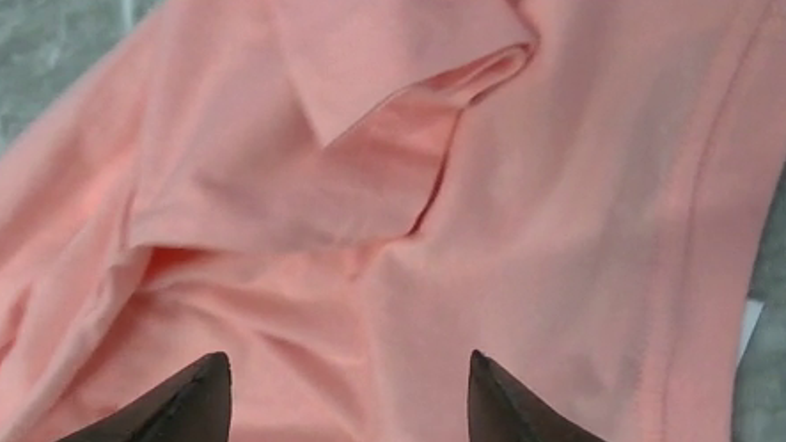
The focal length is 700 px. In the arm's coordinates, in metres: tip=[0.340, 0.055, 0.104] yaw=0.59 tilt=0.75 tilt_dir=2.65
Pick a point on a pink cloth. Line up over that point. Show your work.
Pink cloth: pixel (433, 112)
Where the gripper would land: (462, 287)
Offset right in the image ≈ -0.009 m
Offset up in the image ≈ 0.054 m
Image right, in the arm's axes = (cos(yaw), sin(yaw)) = (cos(0.59), sin(0.59)) = (0.831, 0.556)
Image up, in the arm's axes = (-sin(yaw), cos(yaw)) = (-0.556, 0.831)
Move = offset right · image right + offset up · image up = -0.009 · (0.831, 0.556) + 0.054 · (-0.556, 0.831) = (-0.038, 0.040) m
Goal = tip + move = (0.340, 0.055) + (-0.038, 0.040) = (0.302, 0.095) m
Distance to move = √((-0.038)² + 0.040²) = 0.055 m
Lined up already (within 0.02 m)? 0.055 ≥ 0.02, so no
